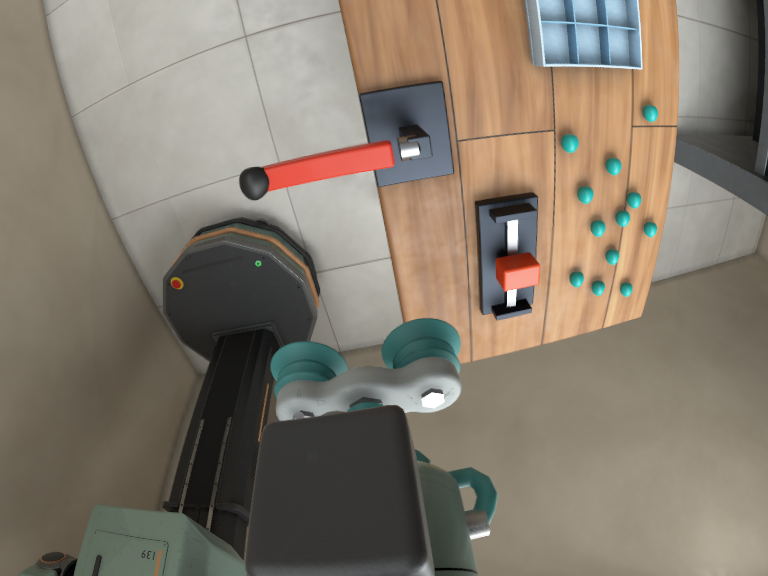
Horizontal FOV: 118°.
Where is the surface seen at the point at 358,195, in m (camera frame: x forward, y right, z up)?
(1.270, -0.089, 0.322)

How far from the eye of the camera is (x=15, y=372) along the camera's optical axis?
640 mm

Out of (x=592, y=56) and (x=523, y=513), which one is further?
(x=523, y=513)

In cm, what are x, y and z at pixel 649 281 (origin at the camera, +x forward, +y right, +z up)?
(59.8, 51.7, 1.3)

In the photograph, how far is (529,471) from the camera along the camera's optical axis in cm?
103.7

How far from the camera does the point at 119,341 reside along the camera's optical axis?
1148 millimetres

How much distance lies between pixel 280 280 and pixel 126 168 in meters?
0.75

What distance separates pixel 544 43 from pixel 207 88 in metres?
1.06

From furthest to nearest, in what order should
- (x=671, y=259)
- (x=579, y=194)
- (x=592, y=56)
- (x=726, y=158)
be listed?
(x=671, y=259) > (x=726, y=158) > (x=579, y=194) > (x=592, y=56)

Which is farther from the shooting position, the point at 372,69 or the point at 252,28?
the point at 252,28

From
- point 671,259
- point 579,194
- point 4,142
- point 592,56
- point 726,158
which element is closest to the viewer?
point 592,56

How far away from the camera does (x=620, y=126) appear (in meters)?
0.43

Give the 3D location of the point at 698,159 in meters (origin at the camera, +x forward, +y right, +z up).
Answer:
(1.027, 1.228, 0.502)

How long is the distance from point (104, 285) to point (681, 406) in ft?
7.25

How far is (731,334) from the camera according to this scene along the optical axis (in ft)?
3.95

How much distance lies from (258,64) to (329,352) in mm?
1168

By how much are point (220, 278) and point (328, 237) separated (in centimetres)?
42.7

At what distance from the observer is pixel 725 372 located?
1.07 meters

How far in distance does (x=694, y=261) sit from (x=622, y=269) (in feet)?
5.45

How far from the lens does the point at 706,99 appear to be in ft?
3.53

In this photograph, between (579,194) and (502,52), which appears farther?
(579,194)

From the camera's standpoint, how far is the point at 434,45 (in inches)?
14.45

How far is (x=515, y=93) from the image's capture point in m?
0.40
